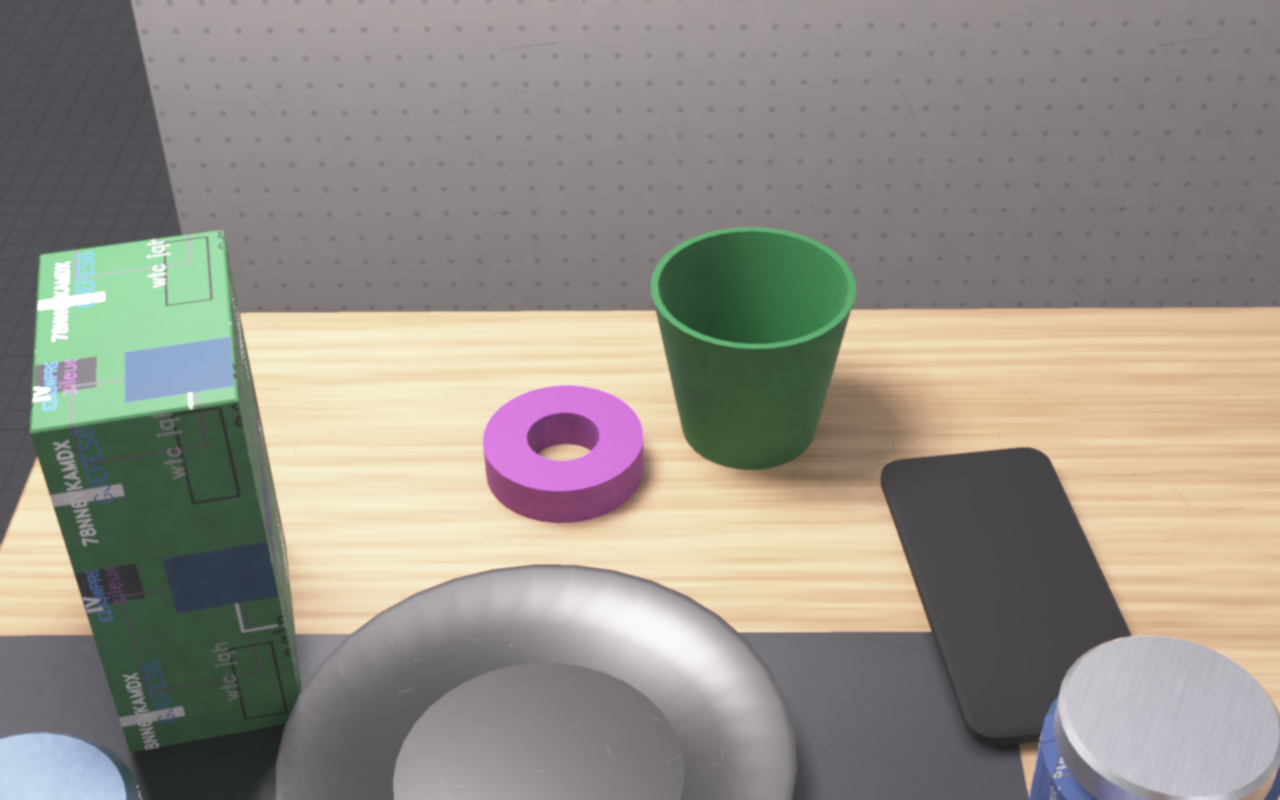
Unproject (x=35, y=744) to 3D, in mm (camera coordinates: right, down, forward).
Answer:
(-214, 122, 629)

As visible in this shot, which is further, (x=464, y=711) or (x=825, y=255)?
(x=825, y=255)

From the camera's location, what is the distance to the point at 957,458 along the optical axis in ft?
2.551

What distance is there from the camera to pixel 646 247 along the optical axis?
1.083 meters

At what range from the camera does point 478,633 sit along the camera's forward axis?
0.700 m

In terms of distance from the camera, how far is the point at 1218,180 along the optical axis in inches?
41.24

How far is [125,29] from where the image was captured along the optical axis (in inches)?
115.54

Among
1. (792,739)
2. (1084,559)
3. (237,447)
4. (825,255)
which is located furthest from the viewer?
(825,255)

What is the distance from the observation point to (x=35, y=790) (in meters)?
0.614

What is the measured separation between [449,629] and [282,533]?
0.089 metres

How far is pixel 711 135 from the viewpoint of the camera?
103.2 cm

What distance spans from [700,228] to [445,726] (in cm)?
47.4

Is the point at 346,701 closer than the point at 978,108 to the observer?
Yes

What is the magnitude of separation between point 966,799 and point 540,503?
0.220 m

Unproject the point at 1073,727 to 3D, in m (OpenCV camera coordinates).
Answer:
(0.133, 0.100, 0.545)

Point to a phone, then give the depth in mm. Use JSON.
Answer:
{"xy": [1000, 581], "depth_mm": 720}

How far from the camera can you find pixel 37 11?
2988 millimetres

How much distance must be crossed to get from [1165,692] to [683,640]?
0.201m
